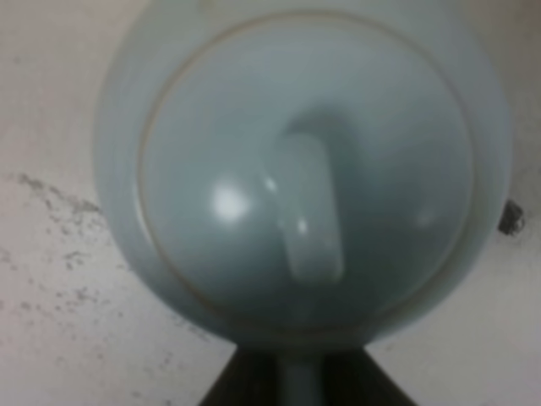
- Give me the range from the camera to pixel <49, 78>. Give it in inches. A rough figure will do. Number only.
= 6
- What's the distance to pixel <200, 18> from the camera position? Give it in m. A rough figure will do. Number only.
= 0.13
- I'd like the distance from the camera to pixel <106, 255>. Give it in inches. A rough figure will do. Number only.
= 6
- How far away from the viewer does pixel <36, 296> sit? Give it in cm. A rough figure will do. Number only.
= 16
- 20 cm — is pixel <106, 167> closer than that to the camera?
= Yep.
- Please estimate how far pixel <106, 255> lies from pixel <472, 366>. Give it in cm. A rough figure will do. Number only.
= 11
